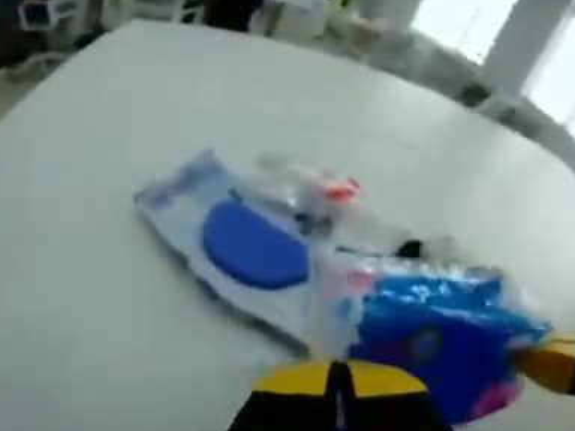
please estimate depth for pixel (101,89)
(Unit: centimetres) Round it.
Maybe 43 cm.
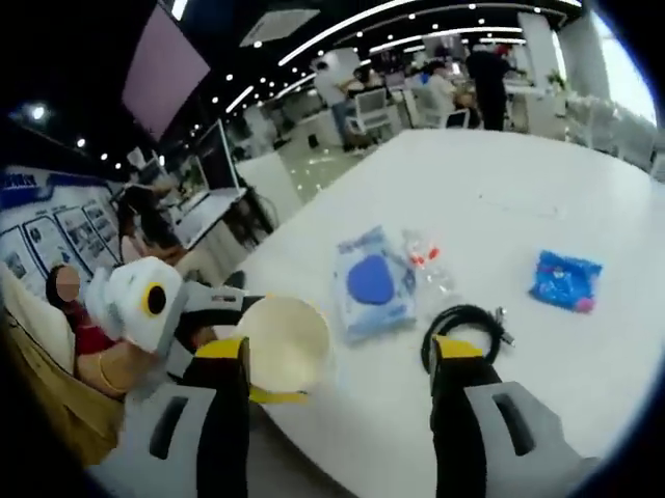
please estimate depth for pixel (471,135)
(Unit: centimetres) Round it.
Maybe 73 cm.
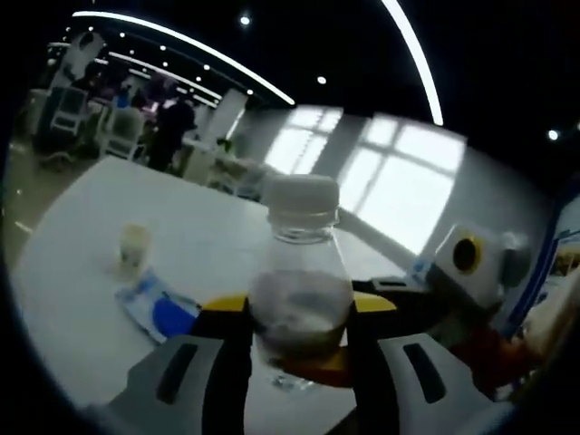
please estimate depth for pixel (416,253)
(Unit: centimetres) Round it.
Maybe 205 cm.
